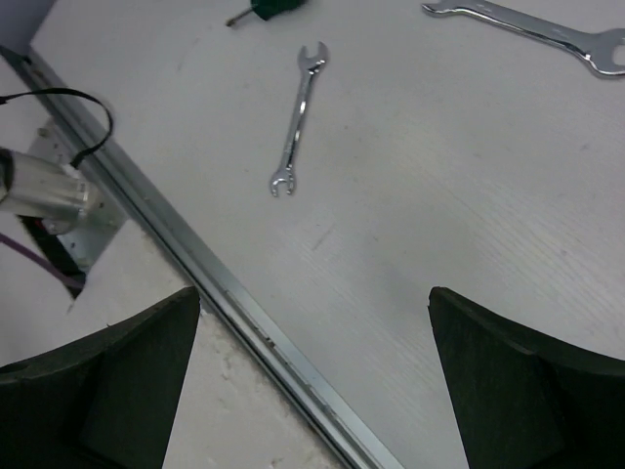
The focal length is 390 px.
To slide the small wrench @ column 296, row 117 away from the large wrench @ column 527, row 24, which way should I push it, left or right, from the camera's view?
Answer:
Left.
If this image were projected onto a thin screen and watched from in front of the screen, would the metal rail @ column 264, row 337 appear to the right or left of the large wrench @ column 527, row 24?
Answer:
Left.
